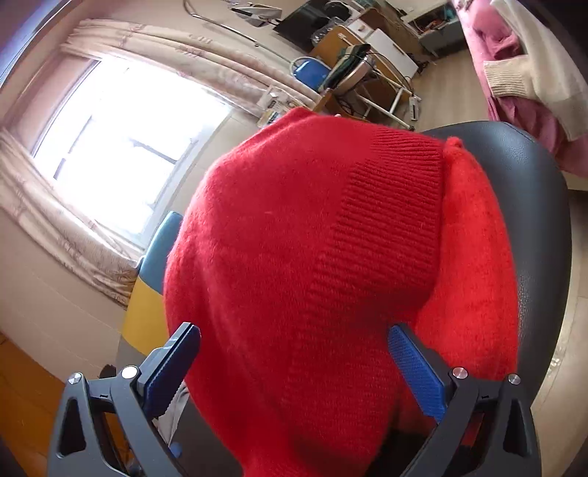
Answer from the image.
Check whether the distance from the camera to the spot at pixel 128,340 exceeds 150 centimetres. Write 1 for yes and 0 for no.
0
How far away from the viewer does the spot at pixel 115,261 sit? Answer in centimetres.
96.4 centimetres
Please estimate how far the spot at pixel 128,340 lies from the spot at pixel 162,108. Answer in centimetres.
149.6 centimetres
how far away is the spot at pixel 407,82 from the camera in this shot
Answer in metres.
1.197 metres
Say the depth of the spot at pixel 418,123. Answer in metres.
1.058 metres
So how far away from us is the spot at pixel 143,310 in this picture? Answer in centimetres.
97.8 centimetres
